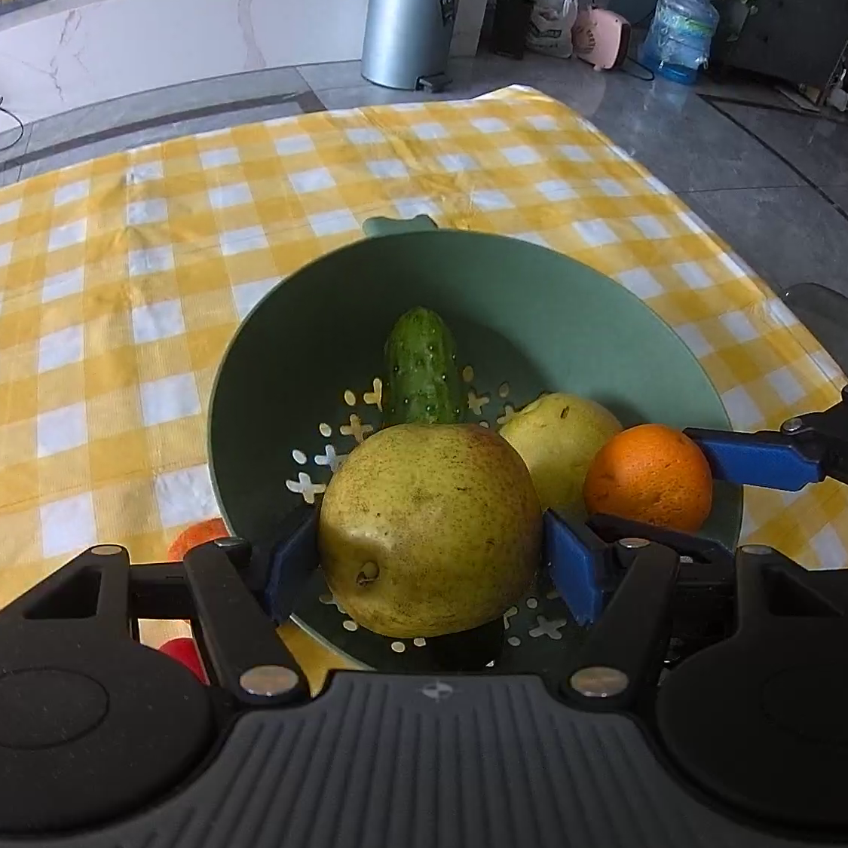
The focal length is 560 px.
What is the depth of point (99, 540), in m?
0.21
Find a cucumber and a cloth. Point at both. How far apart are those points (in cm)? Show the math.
Cucumber: at (423, 392), depth ≈ 23.0 cm
Cloth: at (29, 344), depth ≈ 26.4 cm
Gap in the image plane ≈ 23.3 cm
Depth gap = 26.4 − 23.0 = 3.4 cm
Straight-line distance = √(gap in the image plane² + depth gap²) = √(23.3² + 3.4²) = 23.5 cm
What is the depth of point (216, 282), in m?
0.31
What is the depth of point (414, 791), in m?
0.04
